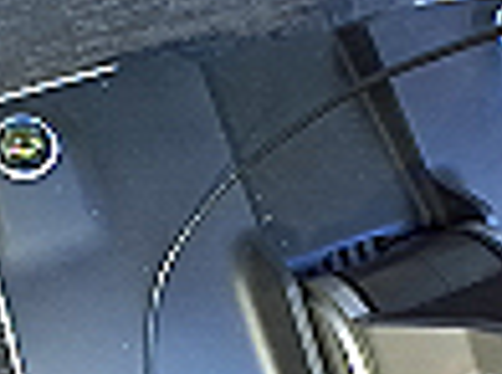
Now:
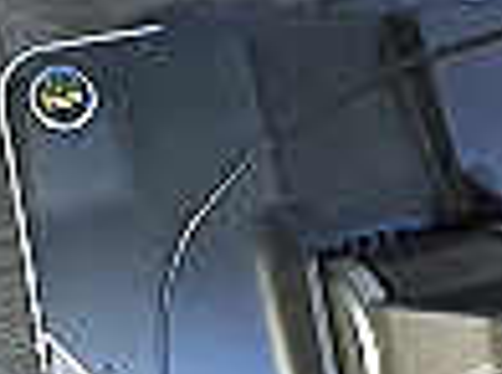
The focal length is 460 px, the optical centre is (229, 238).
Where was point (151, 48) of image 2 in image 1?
[109, 88]
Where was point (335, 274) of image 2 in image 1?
[316, 294]
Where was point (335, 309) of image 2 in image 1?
[320, 329]
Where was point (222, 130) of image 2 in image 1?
[189, 161]
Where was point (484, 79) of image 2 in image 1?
[440, 82]
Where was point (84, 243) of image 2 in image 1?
[61, 290]
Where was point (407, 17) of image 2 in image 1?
[360, 30]
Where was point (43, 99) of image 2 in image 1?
[3, 151]
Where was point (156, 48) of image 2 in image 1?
[114, 87]
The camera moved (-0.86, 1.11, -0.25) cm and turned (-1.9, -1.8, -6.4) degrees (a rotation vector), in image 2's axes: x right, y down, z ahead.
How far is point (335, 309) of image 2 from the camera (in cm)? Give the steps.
Match in image 1: (320, 329)
Lens distortion: small
With the camera's turn undone = (320, 329) rotated by (1.9, 1.8, 6.4) degrees = (325, 324)
Parallax in y = 324 - 309 = 15 px
Pixels from centre = 324 - 238 = 86 px
Depth = (focal length * move down - pixels from centre * move ahead) / parallax = (460 * 1.11 - 86 * (-0.25)) / 15 = (510.6 - (-21.5)) / 15 = 532.1 / 15 = 35.5 cm
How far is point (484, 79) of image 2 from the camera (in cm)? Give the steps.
Match in image 1: (440, 82)
Lens distortion: small
With the camera's turn undone = (440, 82) rotated by (1.9, 1.8, 6.4) degrees = (478, 88)
Parallax in y = 88 - 79 = 9 px, too small to triangulate
Depth by eye ~ 48.3 cm
